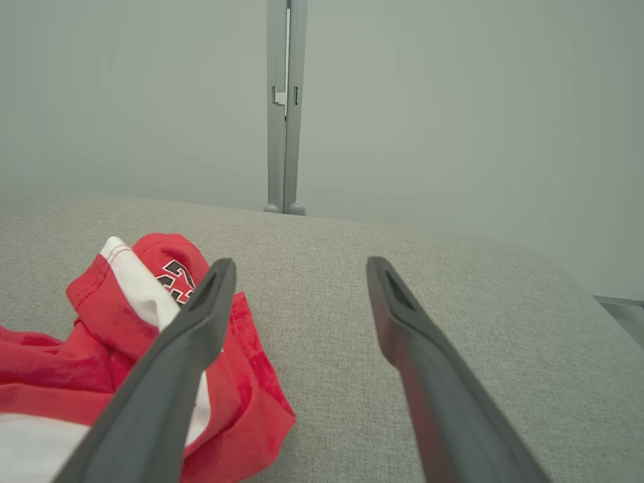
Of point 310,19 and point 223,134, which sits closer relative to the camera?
point 310,19

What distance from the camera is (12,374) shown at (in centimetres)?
13.5

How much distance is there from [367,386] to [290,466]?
73 millimetres

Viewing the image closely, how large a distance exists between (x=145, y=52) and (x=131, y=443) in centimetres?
77.7

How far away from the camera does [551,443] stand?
0.695ft

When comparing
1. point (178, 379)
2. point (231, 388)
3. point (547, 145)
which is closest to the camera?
point (178, 379)

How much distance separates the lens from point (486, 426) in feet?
0.190

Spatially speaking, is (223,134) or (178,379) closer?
(178,379)

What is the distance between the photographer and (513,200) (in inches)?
29.19

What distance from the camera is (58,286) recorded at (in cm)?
26.9

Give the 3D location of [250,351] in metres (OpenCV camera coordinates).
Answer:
(-0.044, 0.068, 0.200)

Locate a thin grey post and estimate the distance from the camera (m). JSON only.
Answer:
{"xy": [282, 100], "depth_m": 0.659}

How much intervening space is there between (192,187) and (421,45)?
55.9 centimetres

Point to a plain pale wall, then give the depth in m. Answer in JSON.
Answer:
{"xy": [463, 100], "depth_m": 0.648}

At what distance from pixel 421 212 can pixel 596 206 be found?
35.4 cm

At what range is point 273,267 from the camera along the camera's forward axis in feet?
1.085

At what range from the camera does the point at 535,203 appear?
74.2 cm

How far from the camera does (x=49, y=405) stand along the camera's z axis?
0.429 feet

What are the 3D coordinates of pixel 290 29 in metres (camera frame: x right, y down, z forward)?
(-0.058, -0.393, 0.601)
